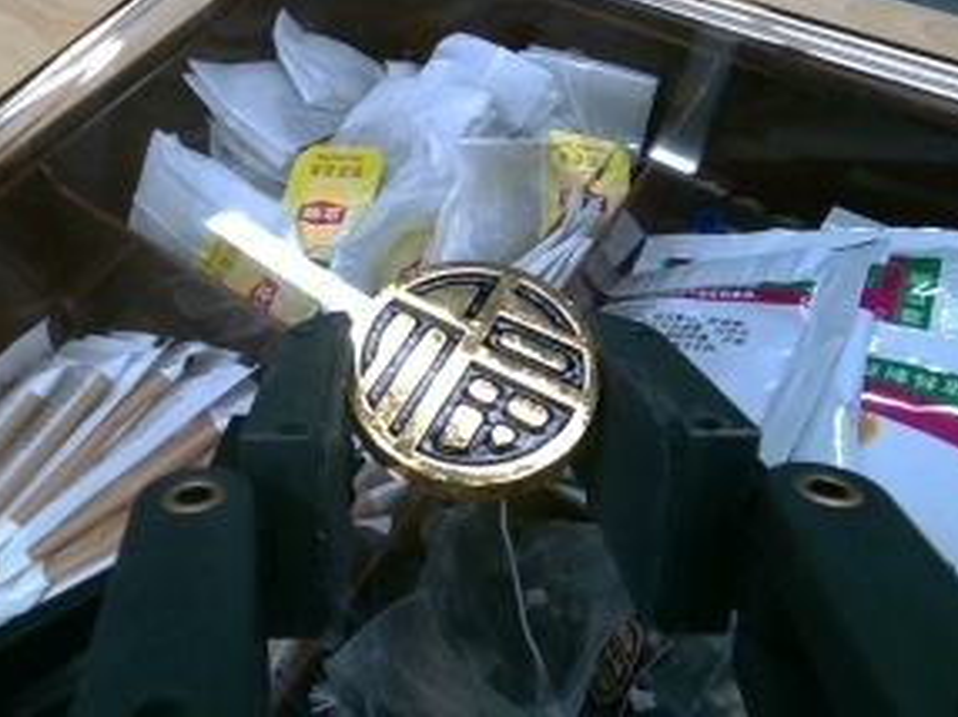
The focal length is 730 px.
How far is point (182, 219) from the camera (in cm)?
18.6
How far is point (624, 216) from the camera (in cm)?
17.6
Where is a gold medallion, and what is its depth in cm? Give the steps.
Location: (473, 343)
Endpoints: (356, 381), (597, 381)
Apparent size = 597 - 356 = 241 px
True size ~ 2.9 cm
Depth = focal length * true size / apparent size = 730 * 2.9 / 241 = 8.8 cm
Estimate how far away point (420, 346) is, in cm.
9.3
